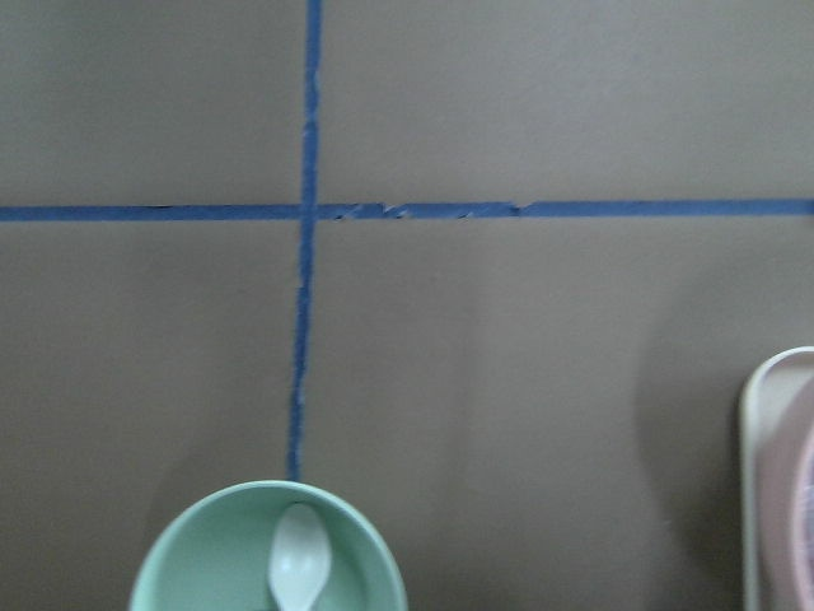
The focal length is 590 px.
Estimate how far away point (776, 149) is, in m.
0.356
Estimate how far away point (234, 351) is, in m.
0.362
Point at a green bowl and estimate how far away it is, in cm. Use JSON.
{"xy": [165, 560], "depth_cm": 29.9}
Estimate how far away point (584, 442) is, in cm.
34.2
